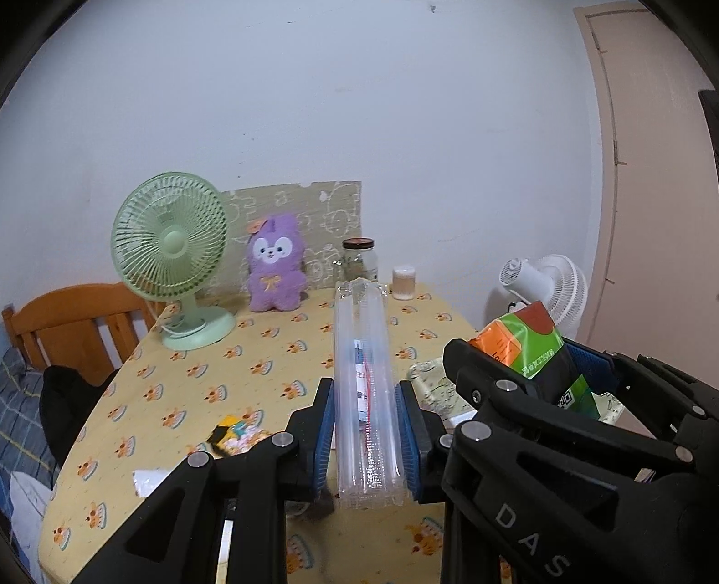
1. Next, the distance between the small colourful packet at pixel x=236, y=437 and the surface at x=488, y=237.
0.841 metres
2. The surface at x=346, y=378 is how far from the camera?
0.103 metres
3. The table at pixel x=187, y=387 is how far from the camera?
0.358 metres
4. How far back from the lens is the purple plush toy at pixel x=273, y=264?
0.594 metres
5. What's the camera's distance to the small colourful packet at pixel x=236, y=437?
0.253 metres
